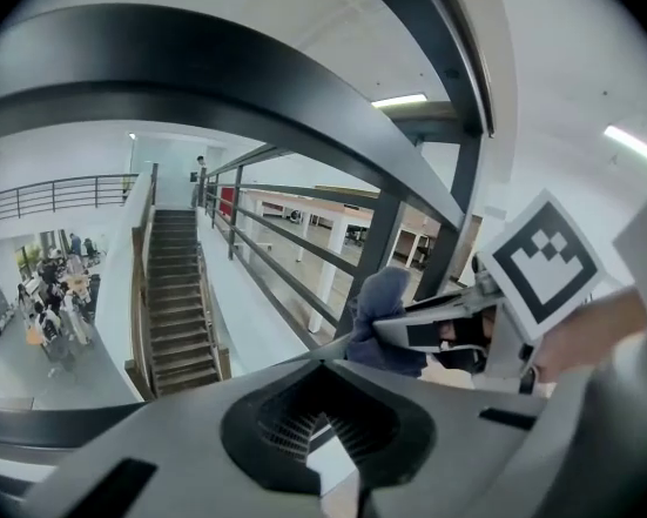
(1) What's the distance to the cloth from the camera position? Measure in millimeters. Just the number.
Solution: 181
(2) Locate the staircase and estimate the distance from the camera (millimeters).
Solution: (176, 317), 2980 millimetres
